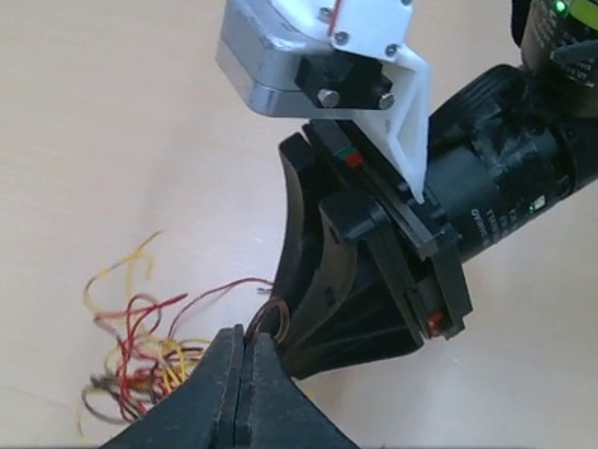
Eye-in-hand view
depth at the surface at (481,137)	23 centimetres
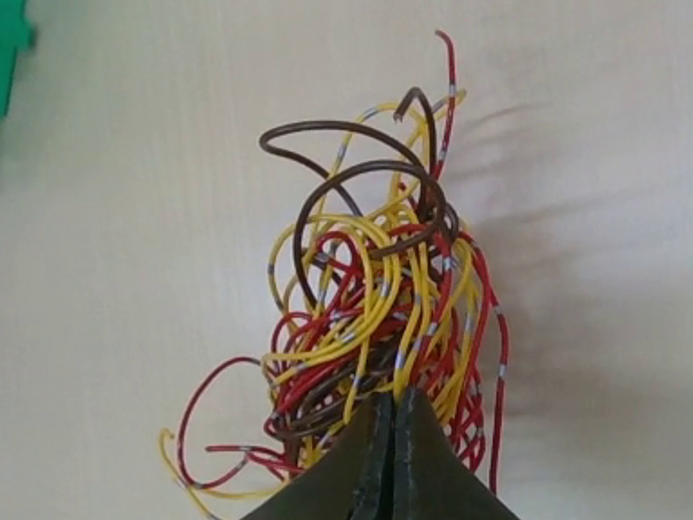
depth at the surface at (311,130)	23 centimetres
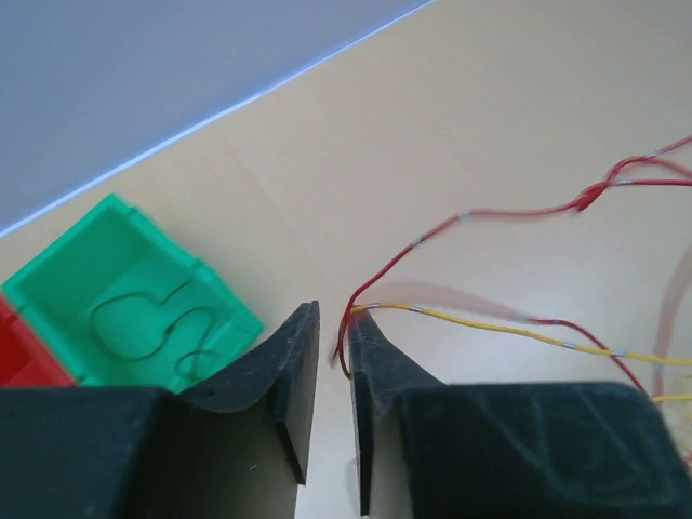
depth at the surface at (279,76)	53 centimetres
